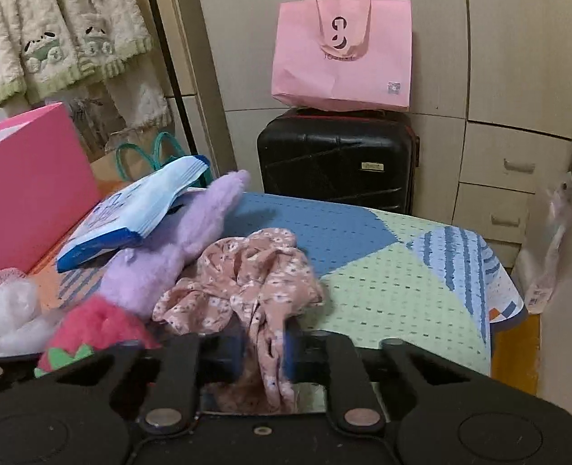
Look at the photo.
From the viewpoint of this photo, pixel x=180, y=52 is 101 cm away.
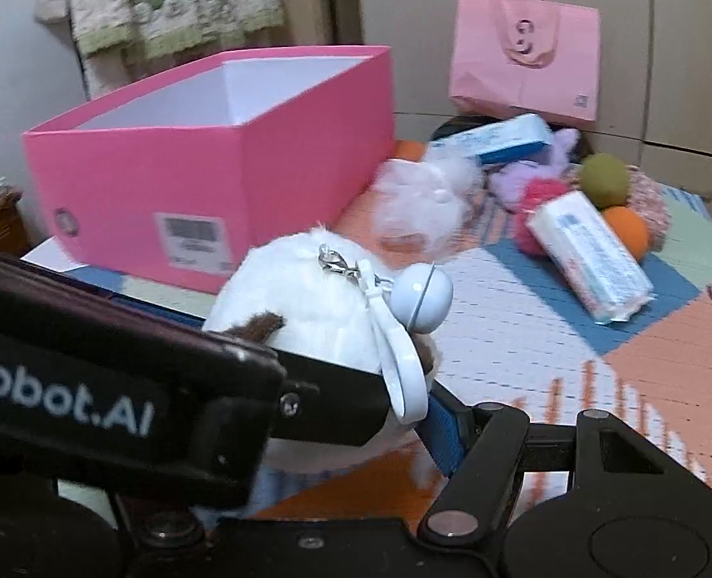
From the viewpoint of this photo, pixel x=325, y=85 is 30 cm away.
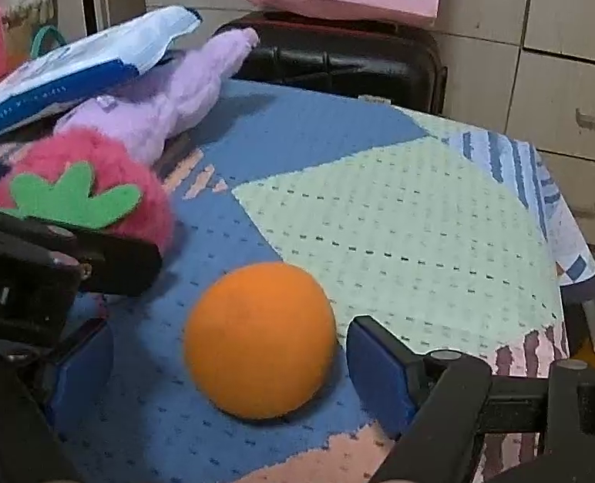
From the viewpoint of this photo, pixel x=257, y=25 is 83 cm away.
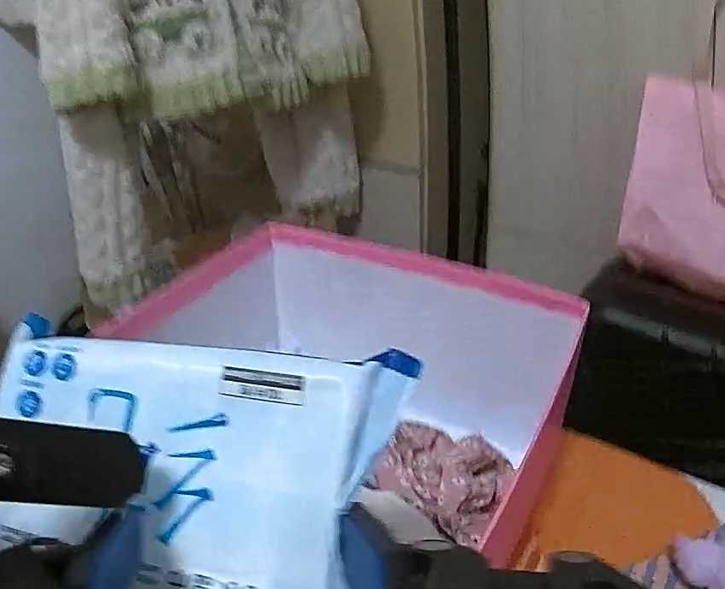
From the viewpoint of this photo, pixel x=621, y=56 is 85 cm away.
